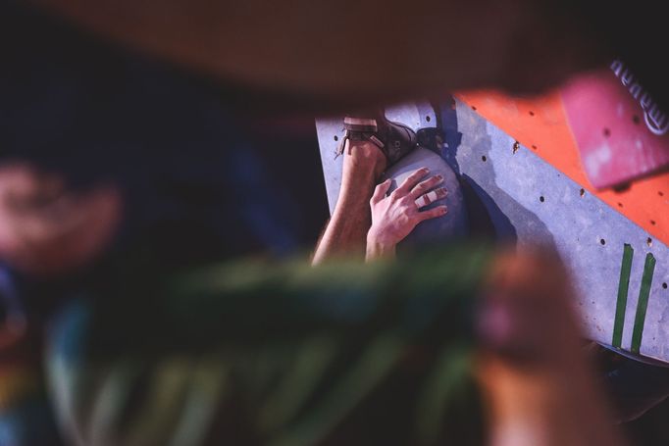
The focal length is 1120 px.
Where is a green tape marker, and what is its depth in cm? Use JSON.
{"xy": [622, 296], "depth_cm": 271.8}
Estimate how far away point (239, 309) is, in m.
1.376
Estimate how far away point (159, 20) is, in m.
1.436
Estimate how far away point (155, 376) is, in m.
1.368
